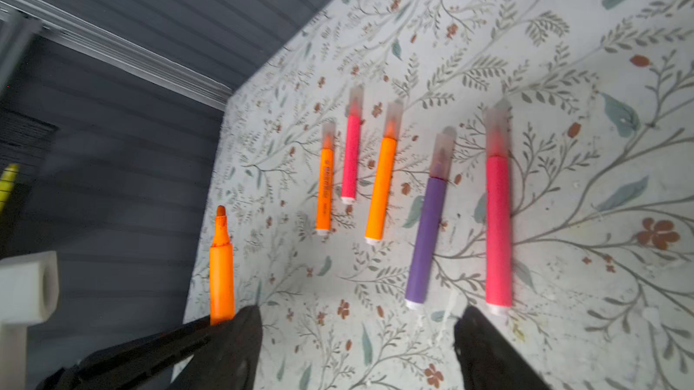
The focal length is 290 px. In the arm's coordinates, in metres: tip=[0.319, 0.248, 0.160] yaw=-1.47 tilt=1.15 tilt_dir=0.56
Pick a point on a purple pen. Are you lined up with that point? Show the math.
Purple pen: at (445, 139)
Where the gripper would land, going straight down: (518, 320)
Offset right in the image ≈ -0.022 m
Offset up in the image ≈ 0.130 m
Image right, in the arm's axes = (cos(yaw), sin(yaw)) = (cos(-1.47), sin(-1.47)) = (0.101, -0.995)
Image up, in the arm's axes = (-sin(yaw), cos(yaw)) = (0.995, 0.101)
Move = offset right * image right + offset up * image up = -0.022 * (0.101, -0.995) + 0.130 * (0.995, 0.101) = (0.127, 0.035) m
New position = tip + move = (0.319, 0.248) + (0.127, 0.035) = (0.446, 0.283) m
Length of the move = sqrt(0.127^2 + 0.035^2) = 0.132 m
Lined up (within 0.02 m)? 0.132 >= 0.02, so no
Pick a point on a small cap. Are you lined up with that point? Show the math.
Small cap: at (330, 123)
Where the gripper would land, going straight down: (518, 320)
Offset right in the image ≈ -0.171 m
Offset up in the image ≈ 0.214 m
Image right, in the arm's axes = (cos(yaw), sin(yaw)) = (cos(-1.47), sin(-1.47)) = (0.101, -0.995)
Image up, in the arm's axes = (-sin(yaw), cos(yaw)) = (0.995, 0.101)
Move = offset right * image right + offset up * image up = -0.171 * (0.101, -0.995) + 0.214 * (0.995, 0.101) = (0.196, 0.192) m
New position = tip + move = (0.319, 0.248) + (0.196, 0.192) = (0.515, 0.440) m
Length of the move = sqrt(0.196^2 + 0.192^2) = 0.274 m
Lined up (within 0.02 m)? 0.274 >= 0.02, so no
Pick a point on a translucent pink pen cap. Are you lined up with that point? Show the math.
Translucent pink pen cap: at (393, 109)
Where the gripper would land, going straight down: (518, 320)
Offset right in the image ≈ -0.071 m
Offset up in the image ≈ 0.184 m
Image right, in the arm's axes = (cos(yaw), sin(yaw)) = (cos(-1.47), sin(-1.47)) = (0.101, -0.995)
Image up, in the arm's axes = (-sin(yaw), cos(yaw)) = (0.995, 0.101)
Move = offset right * image right + offset up * image up = -0.071 * (0.101, -0.995) + 0.184 * (0.995, 0.101) = (0.176, 0.089) m
New position = tip + move = (0.319, 0.248) + (0.176, 0.089) = (0.495, 0.337) m
Length of the move = sqrt(0.176^2 + 0.089^2) = 0.197 m
Lined up (within 0.02 m)? 0.197 >= 0.02, so no
